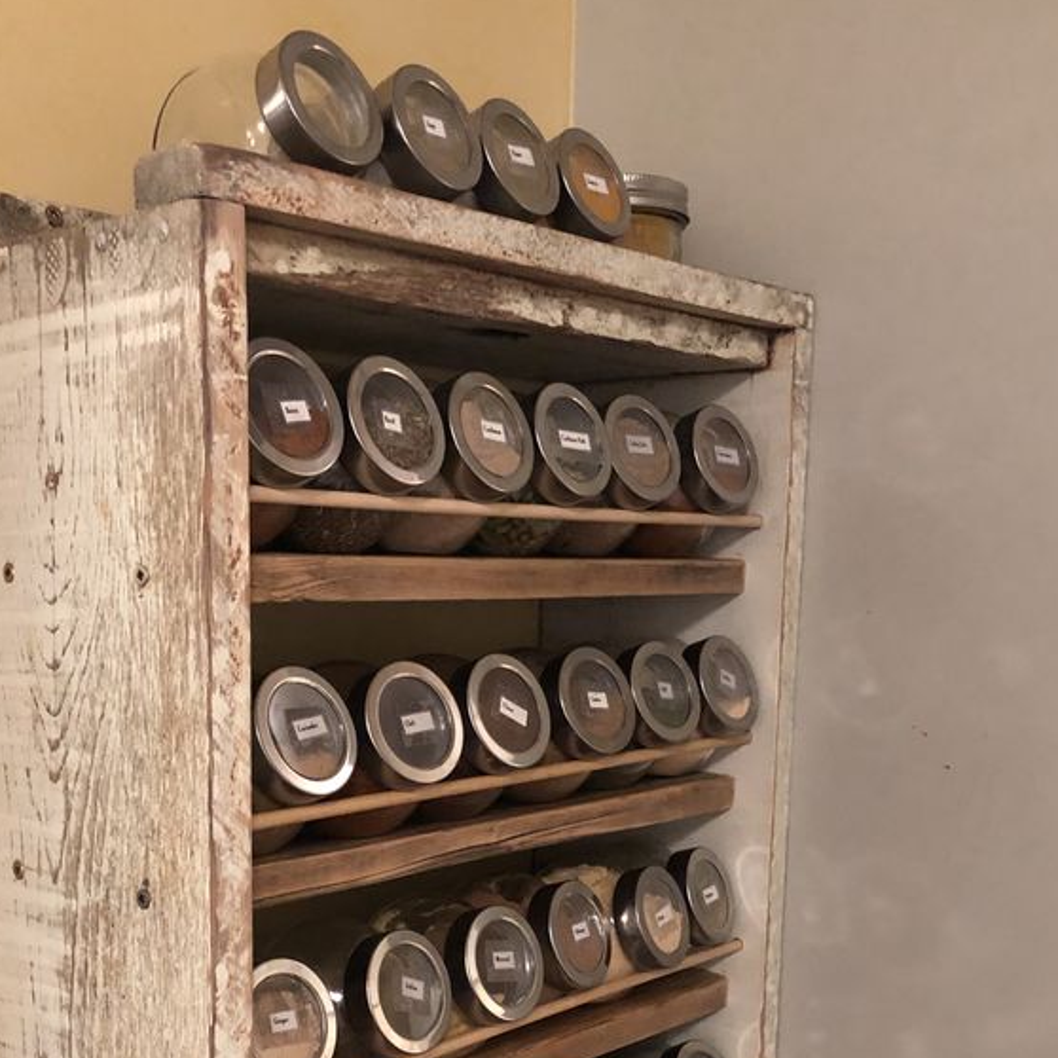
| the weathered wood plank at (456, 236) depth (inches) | 37 |
